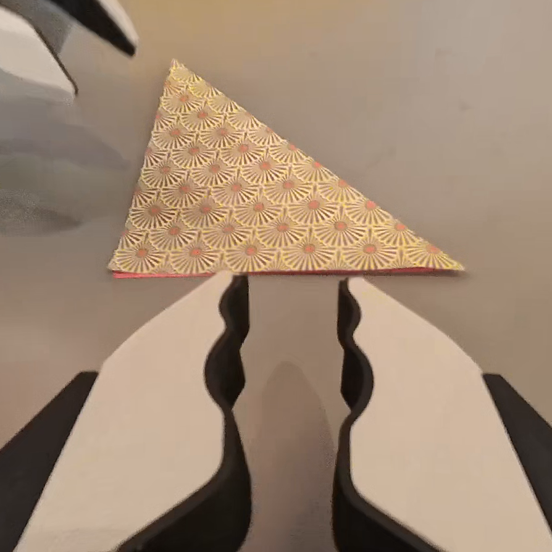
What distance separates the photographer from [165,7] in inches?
13.85

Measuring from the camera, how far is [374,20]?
0.309 metres

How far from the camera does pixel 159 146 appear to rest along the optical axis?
27.0cm

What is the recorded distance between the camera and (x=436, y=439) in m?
0.076

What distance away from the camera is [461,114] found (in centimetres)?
25.3
